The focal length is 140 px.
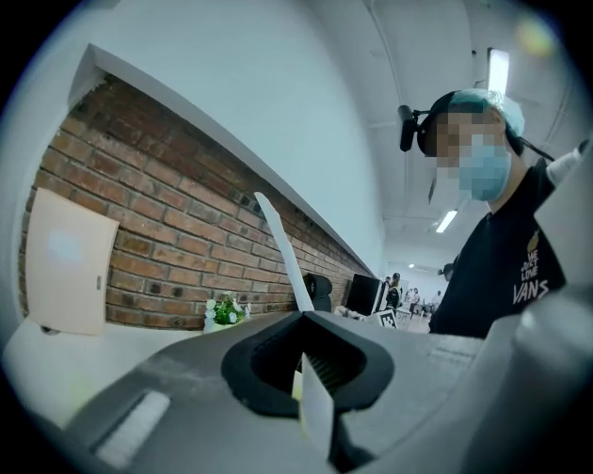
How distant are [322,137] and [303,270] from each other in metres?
0.830

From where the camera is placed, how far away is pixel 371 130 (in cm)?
150.3

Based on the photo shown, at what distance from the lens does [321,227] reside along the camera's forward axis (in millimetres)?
964

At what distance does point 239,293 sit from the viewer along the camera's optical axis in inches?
23.02

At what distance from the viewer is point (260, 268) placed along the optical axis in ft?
2.184

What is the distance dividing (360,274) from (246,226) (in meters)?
2.368

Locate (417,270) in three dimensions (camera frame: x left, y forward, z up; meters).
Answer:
(-3.955, 3.749, -1.082)

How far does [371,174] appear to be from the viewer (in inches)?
65.03

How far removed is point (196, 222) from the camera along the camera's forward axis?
42.6 cm

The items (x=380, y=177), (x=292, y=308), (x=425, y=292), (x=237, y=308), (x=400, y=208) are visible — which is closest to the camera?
(x=237, y=308)

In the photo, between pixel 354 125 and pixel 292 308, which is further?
pixel 354 125

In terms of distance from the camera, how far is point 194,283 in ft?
1.417

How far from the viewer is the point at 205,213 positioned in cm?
44.8

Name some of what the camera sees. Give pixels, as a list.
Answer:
- paper (281, 244)

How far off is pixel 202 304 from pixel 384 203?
3518 mm

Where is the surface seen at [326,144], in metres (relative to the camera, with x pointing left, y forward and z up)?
(-0.170, 0.729, 0.537)

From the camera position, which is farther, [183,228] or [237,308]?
[237,308]

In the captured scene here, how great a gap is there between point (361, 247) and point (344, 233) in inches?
27.86
